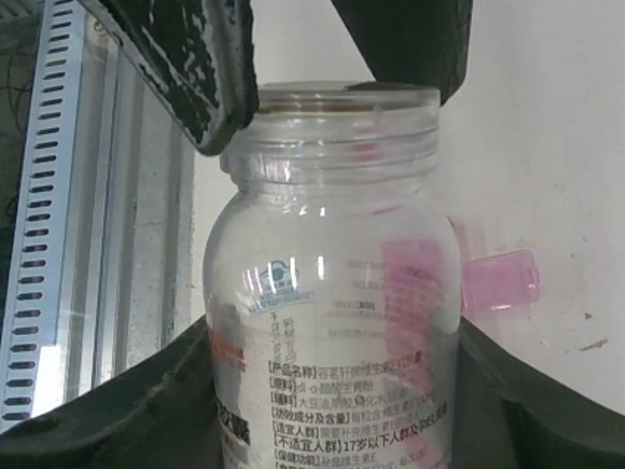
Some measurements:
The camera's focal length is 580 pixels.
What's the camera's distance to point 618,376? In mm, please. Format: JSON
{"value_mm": 294}
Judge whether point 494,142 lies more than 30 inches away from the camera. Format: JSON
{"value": false}
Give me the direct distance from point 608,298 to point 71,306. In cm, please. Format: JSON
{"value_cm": 32.5}
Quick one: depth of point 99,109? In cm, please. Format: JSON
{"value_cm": 41.7}
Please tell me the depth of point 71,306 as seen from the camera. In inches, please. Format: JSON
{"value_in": 14.7}
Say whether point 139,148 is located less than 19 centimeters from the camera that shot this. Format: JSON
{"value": false}
